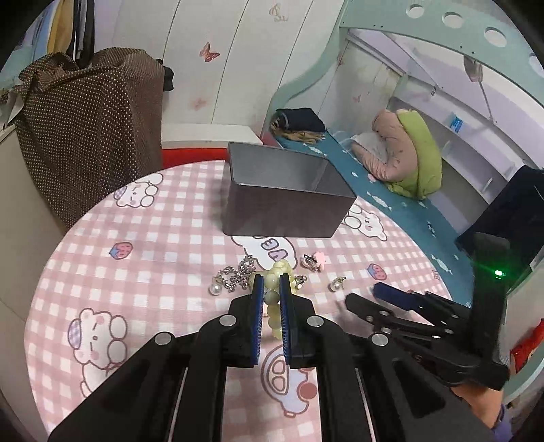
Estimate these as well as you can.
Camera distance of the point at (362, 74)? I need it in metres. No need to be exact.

About 1.28 m from the camera.

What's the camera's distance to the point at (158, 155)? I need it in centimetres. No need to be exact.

Depth: 85 cm.

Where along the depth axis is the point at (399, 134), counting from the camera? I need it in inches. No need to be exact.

Roughly 44 in from the viewpoint.

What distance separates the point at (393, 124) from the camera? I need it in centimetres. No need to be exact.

Close to 116 cm.

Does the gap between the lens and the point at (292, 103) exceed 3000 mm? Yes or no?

No

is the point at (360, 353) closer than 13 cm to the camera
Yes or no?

Yes

